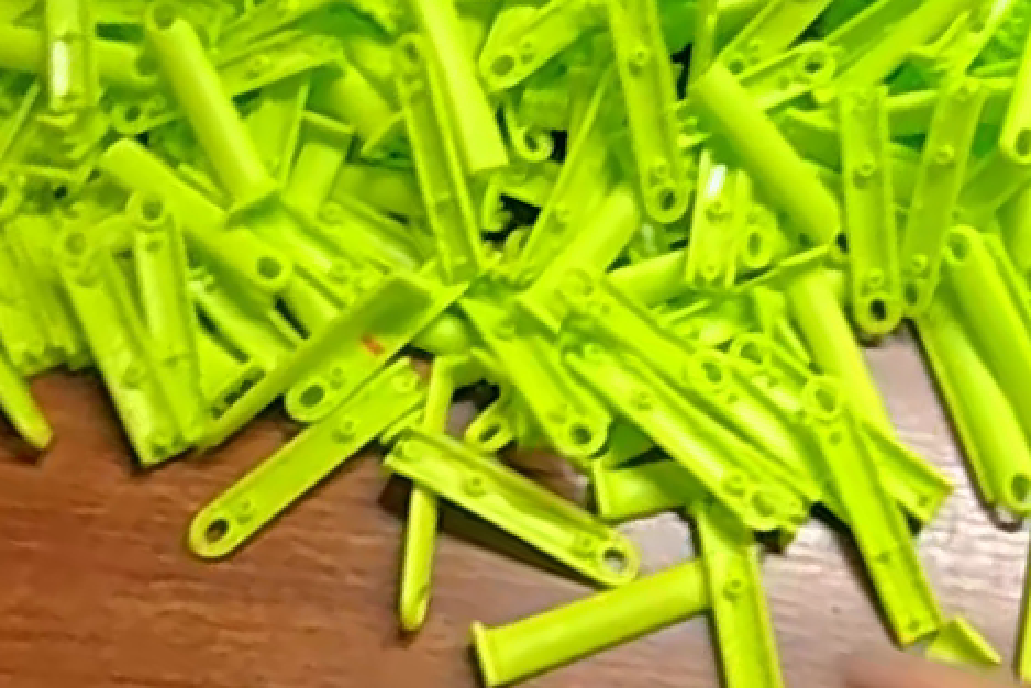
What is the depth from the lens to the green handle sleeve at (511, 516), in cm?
36.1
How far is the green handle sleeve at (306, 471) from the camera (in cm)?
36.9
